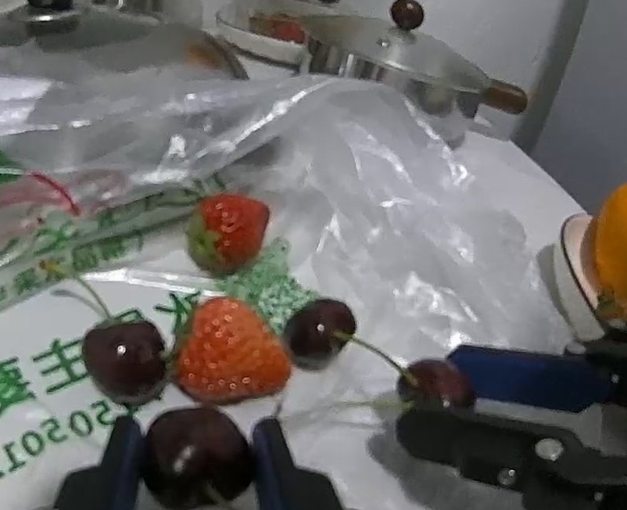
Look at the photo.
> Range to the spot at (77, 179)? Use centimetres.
Roughly 15.5 cm
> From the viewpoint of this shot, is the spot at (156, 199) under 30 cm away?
Yes
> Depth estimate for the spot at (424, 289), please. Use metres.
Roughly 0.192 m
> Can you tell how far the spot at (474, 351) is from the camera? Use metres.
Roughly 0.158 m
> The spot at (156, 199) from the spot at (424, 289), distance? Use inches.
Roughly 4.6 in
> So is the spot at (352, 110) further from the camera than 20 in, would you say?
No
